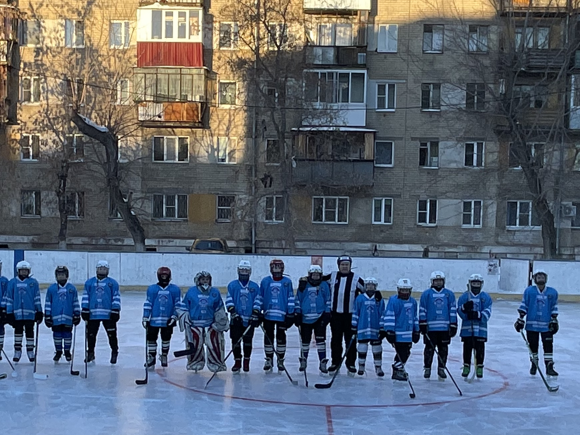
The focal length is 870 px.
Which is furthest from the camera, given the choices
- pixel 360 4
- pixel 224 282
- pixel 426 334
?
pixel 360 4

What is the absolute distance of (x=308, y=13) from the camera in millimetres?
35201

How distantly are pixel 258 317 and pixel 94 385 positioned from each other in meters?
2.29

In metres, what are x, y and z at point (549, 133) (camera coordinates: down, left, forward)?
(-3.02, -9.52, 32.65)

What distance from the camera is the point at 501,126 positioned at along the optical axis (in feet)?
113

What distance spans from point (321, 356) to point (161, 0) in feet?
83.8

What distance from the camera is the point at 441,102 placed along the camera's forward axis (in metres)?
35.2

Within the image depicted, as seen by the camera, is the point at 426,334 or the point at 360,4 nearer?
the point at 426,334

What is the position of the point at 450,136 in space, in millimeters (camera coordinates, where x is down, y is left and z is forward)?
(-3148, -6326, 35064)

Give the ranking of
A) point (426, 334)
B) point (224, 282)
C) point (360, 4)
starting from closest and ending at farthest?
point (426, 334) < point (224, 282) < point (360, 4)

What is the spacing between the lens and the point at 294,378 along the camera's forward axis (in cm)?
1116

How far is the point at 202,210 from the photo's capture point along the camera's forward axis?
114 ft

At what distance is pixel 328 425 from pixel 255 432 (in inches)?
31.9

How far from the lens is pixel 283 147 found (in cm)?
3319

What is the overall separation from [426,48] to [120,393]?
1101 inches

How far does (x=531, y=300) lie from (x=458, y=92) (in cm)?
2466

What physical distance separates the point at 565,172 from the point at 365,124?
25.8 ft

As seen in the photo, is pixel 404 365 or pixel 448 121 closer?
pixel 404 365

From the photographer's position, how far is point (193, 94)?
34.2 m

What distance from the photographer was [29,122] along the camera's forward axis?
3452cm

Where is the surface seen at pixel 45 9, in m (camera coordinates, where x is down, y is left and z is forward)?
(-8.24, 9.75, 35.64)

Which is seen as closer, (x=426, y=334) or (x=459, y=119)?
(x=426, y=334)

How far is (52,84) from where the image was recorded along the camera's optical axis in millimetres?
34198
